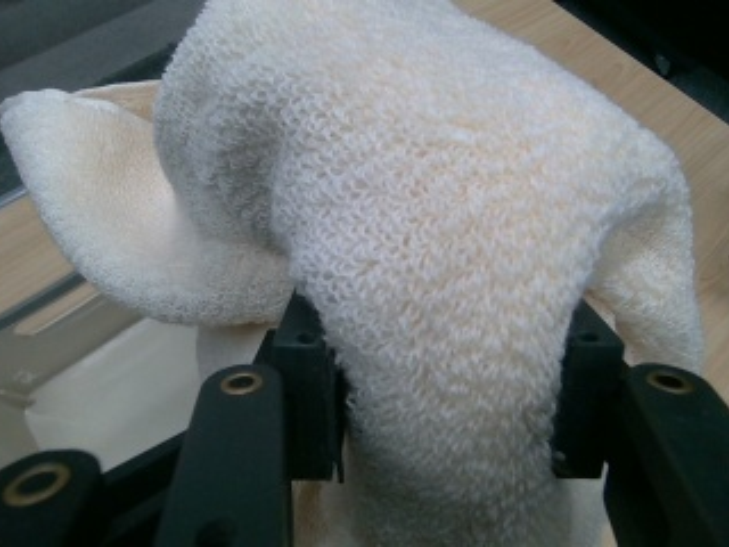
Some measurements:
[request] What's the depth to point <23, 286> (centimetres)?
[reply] 43.9
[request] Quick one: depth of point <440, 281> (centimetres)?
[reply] 7.1
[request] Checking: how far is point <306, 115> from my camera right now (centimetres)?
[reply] 7.8
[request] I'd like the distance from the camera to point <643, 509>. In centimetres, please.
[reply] 6.5
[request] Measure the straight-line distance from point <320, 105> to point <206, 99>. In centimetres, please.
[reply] 2.2
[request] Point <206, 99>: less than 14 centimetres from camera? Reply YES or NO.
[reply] YES.
